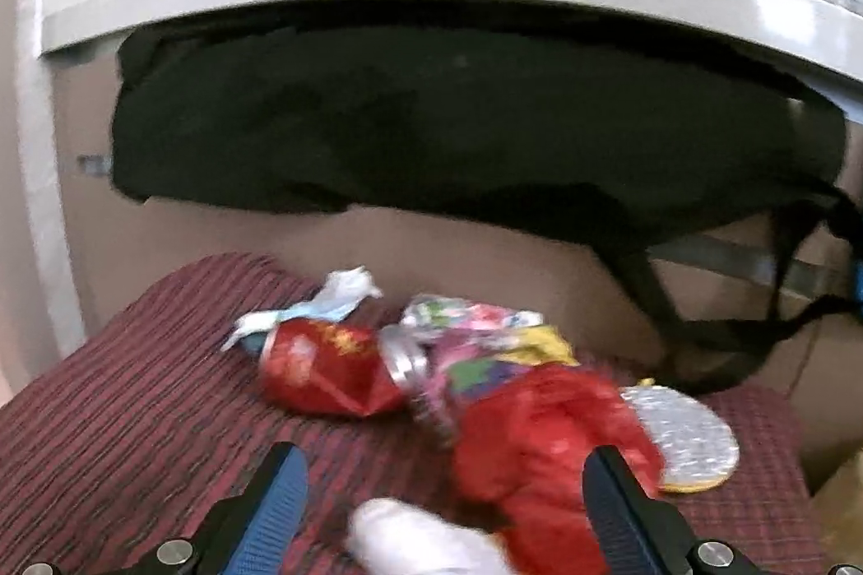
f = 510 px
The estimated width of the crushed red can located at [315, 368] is 8.6 cm.
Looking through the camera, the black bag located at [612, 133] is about 33.3 cm away.
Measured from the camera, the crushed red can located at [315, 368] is 31.5 cm away.
